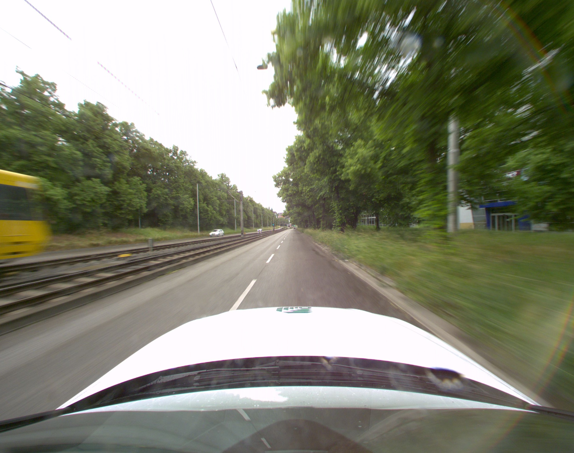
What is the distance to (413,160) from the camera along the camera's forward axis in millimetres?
4929

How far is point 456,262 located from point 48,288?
984 centimetres

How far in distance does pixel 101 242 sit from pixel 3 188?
53.0 feet

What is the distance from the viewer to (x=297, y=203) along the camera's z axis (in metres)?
34.3

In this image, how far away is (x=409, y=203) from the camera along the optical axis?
848 inches

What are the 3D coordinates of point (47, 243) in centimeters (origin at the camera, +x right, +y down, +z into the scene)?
(-951, 72, 840)

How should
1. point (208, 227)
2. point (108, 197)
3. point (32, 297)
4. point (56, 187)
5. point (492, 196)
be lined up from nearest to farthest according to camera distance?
point (32, 297)
point (56, 187)
point (492, 196)
point (108, 197)
point (208, 227)

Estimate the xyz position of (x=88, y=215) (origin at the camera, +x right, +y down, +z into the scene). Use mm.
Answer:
(-21497, -1034, 22832)

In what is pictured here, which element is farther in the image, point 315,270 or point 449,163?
point 449,163

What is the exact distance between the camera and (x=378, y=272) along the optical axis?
19.1ft

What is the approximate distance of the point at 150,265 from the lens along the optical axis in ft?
29.5

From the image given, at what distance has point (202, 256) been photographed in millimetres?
10071

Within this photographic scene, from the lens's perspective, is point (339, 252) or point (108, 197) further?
point (108, 197)

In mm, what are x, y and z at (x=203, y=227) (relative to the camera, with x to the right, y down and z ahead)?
(-19951, 562, 49172)

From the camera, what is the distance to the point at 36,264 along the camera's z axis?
9.69 m

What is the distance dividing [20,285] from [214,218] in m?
49.1

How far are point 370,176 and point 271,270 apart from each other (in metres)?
8.66

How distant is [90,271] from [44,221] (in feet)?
12.1

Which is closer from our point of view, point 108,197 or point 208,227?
point 108,197

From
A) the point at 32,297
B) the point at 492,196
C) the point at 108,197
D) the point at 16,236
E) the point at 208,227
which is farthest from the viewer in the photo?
the point at 208,227

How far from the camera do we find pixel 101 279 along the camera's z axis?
228 inches

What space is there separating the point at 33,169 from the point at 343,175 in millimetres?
25217

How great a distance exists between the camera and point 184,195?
3862cm
